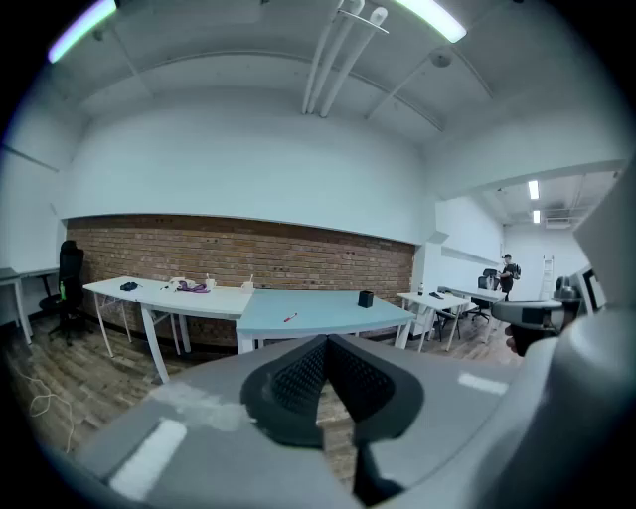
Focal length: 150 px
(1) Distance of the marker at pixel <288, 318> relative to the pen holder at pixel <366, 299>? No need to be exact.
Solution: approx. 2 ft
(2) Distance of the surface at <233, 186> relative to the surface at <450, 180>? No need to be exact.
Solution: approx. 8 ft
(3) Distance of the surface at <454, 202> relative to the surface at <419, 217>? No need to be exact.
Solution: approx. 4 ft
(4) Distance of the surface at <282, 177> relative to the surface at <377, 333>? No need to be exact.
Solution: approx. 7 ft
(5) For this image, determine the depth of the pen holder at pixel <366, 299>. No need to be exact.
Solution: approx. 4 ft
